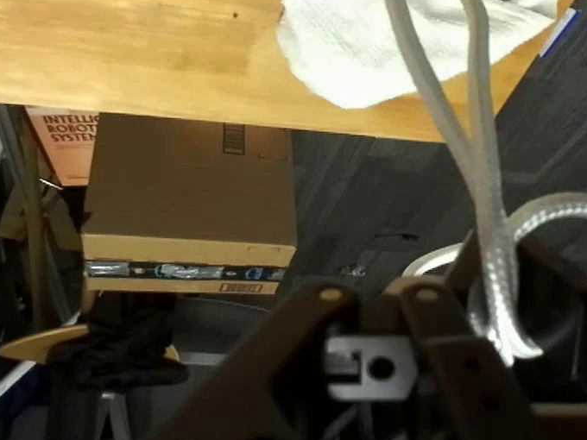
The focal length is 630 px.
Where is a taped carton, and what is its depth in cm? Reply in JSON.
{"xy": [188, 185], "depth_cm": 105.5}
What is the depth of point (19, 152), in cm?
170.9
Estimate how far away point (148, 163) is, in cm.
105.2
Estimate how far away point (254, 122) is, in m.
0.670
